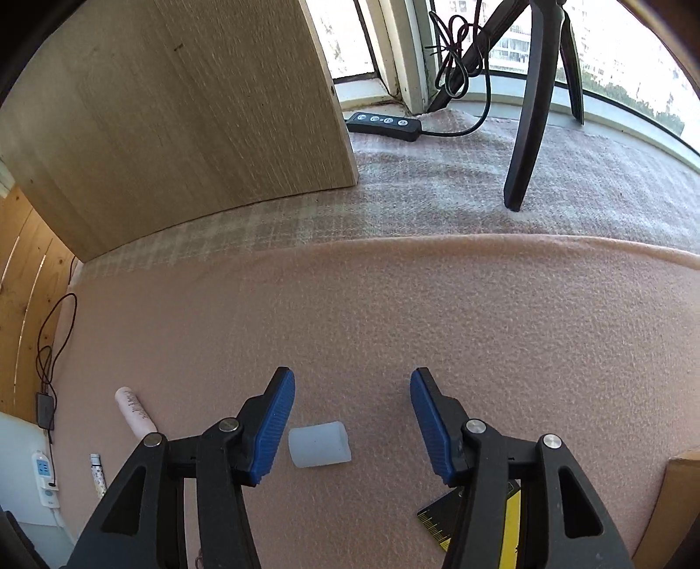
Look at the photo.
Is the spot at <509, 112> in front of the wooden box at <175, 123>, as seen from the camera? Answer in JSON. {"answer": false}
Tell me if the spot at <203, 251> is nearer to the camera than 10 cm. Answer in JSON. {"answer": false}
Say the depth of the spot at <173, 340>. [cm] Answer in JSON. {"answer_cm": 18.0}
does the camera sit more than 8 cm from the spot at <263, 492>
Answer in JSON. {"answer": true}
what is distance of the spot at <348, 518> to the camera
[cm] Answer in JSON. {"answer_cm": 10.9}
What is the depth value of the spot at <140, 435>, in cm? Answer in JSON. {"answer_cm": 13.9}
